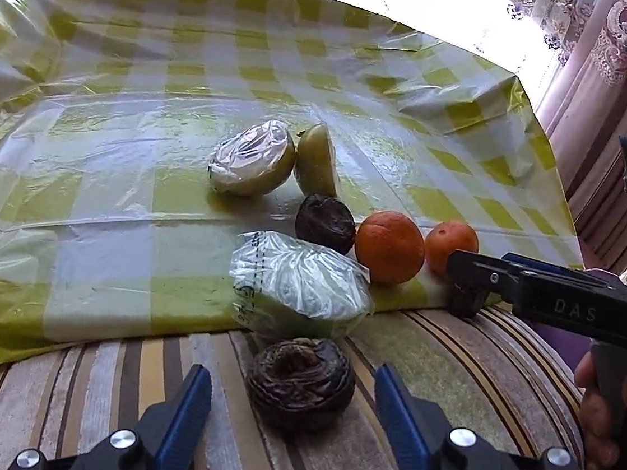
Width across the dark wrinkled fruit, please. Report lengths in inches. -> Around 1.5 inches across.
